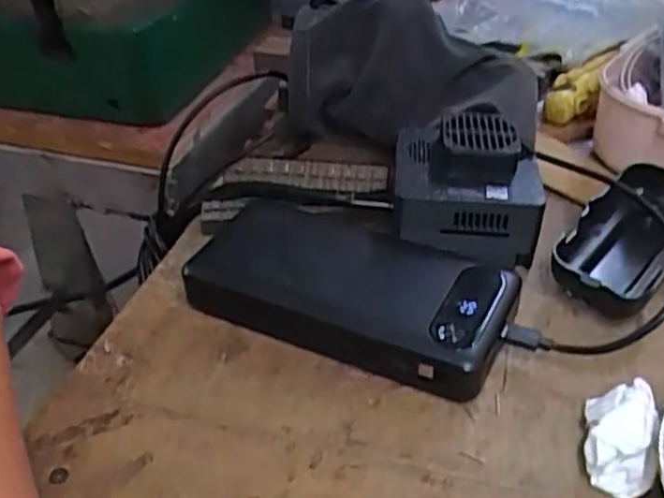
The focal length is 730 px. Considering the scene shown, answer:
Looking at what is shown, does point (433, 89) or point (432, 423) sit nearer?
point (432, 423)

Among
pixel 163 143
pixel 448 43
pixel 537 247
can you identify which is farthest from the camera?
pixel 163 143

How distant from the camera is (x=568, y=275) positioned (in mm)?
338

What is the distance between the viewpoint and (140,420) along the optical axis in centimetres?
31.7

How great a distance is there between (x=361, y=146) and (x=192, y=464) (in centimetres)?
22.5

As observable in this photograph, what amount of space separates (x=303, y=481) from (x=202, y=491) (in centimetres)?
4.0

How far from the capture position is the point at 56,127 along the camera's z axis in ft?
1.942

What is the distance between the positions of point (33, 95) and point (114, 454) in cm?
41.8

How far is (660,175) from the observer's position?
0.396m

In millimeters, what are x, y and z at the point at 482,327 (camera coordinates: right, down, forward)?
(65, 34, 313)

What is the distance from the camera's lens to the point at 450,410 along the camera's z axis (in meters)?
0.312

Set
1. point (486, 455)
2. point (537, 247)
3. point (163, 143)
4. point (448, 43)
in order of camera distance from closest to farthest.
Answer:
point (486, 455) < point (537, 247) < point (448, 43) < point (163, 143)

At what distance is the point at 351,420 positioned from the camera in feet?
1.022

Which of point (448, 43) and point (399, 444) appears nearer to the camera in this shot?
point (399, 444)

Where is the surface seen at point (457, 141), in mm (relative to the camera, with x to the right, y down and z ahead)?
(63, -54, 368)

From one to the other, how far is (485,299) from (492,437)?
61 millimetres

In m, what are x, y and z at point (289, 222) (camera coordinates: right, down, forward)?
(-0.023, -0.014, 0.396)

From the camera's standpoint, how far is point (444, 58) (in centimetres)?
42.2

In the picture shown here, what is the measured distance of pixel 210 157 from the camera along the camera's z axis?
55.6 centimetres

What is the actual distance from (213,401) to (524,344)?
0.139m

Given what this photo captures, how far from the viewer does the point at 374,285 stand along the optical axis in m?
0.338

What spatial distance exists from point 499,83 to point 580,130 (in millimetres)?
77
